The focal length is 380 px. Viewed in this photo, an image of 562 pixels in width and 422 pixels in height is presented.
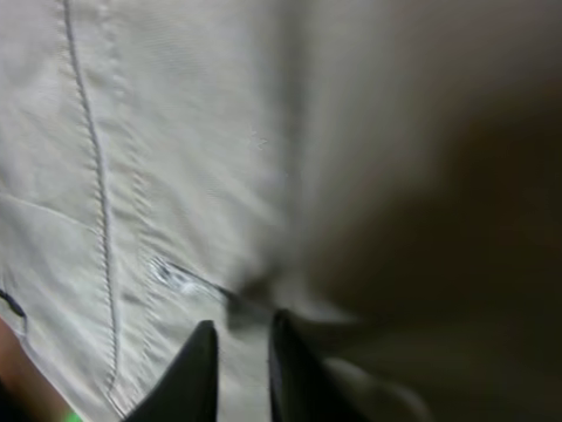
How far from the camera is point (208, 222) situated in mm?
94

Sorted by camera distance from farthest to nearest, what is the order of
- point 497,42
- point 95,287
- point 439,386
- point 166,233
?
point 95,287 > point 166,233 > point 439,386 > point 497,42

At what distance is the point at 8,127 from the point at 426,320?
15.4 cm

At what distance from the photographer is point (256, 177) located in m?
0.082

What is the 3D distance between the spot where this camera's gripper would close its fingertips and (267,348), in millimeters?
7

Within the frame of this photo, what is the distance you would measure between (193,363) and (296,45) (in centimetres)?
6.2

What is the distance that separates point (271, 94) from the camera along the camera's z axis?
74 millimetres

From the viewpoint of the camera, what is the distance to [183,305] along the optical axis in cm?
11.1

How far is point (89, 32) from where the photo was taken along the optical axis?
94 mm

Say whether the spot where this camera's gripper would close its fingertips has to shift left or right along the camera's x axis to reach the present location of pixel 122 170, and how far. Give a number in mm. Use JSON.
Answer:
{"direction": "left", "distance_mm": 35}

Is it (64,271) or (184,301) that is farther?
(64,271)

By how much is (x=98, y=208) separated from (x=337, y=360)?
0.280 ft

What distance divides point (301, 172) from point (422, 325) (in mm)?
36

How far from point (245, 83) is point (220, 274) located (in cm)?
4.8

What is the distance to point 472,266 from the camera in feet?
0.216

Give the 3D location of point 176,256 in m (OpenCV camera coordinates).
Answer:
(-0.030, 0.013, 0.105)

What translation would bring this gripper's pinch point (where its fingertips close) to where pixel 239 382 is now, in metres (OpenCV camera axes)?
(-0.002, 0.016, 0.017)

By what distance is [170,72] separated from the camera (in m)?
0.084

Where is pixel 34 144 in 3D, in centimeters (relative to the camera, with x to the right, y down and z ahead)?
(-8.9, -2.4, 12.8)

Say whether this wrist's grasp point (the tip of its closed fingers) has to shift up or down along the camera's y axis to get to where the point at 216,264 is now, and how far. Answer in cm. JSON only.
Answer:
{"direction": "up", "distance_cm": 2.1}

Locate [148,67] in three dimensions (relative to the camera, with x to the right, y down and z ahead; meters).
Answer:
(-0.032, -0.034, 0.087)

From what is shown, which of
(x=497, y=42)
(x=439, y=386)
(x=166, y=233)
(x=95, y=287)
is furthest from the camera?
(x=95, y=287)

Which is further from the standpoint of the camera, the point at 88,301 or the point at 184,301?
the point at 88,301

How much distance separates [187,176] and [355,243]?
0.044 m

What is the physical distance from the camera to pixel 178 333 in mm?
117

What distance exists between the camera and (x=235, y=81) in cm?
7.6

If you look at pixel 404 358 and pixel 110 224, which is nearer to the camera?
pixel 404 358
